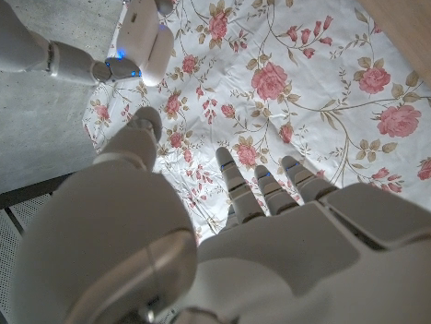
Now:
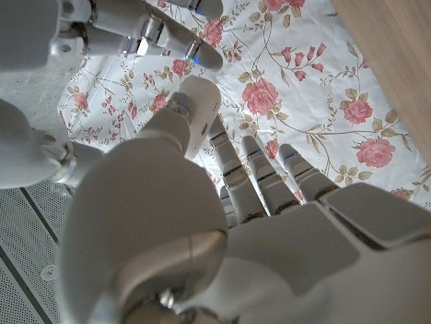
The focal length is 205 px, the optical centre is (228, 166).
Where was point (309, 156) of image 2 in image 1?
[326, 135]
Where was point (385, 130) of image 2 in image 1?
[407, 95]
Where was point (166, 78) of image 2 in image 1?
[177, 78]
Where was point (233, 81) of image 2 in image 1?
[241, 70]
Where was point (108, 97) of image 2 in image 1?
[126, 105]
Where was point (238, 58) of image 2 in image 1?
[245, 46]
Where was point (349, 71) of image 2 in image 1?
[360, 39]
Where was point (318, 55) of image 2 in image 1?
[325, 29]
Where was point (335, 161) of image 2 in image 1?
[355, 136]
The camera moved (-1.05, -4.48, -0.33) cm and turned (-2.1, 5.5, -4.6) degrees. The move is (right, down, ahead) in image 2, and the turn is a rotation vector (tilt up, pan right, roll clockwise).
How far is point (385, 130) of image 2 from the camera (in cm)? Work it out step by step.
Match in image 1: (407, 95)
Lens distortion: small, but non-square pixels can throw off triangulation
Estimated depth ≈ 41.6 cm
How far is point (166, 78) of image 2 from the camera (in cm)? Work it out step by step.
Match in image 1: (177, 78)
Lens distortion: small, but non-square pixels can throw off triangulation
Estimated depth ≈ 60.3 cm
